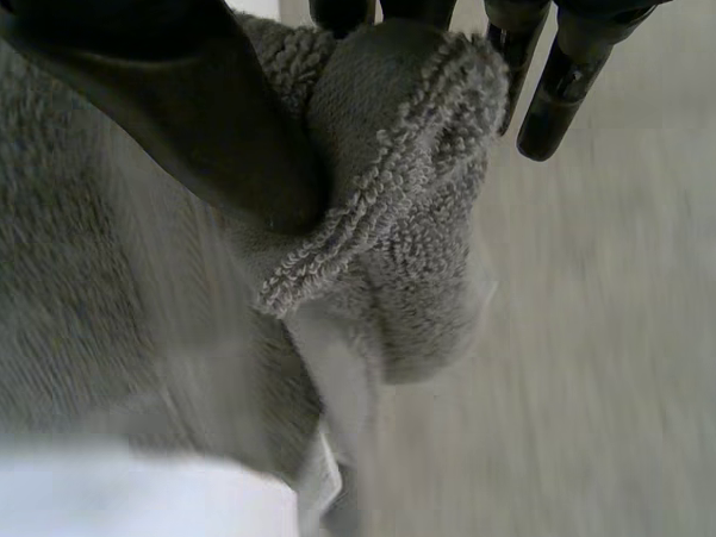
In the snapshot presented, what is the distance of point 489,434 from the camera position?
1.880ft

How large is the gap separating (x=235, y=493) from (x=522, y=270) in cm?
42.8

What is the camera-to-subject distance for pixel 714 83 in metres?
0.57

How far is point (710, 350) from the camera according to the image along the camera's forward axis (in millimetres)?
526

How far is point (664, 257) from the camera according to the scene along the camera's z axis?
558mm

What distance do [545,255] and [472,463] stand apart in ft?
0.89

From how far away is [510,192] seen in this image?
624 mm

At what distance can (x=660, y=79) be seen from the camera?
0.59 meters

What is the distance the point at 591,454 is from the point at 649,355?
5.19 inches

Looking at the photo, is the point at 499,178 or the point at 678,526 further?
the point at 499,178

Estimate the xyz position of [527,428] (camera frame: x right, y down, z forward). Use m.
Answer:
(0.201, 0.190, 0.563)

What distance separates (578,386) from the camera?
21.88 inches

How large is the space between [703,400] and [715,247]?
17.7 centimetres

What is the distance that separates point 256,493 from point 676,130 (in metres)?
0.67

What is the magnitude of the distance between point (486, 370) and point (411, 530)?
21.4 centimetres

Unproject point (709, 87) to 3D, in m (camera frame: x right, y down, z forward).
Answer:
(0.434, -0.224, 0.573)

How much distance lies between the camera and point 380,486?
23.50 inches

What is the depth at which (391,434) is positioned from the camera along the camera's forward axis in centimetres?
60.5

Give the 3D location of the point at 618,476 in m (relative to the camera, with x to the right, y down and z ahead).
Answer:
(0.291, 0.232, 0.527)
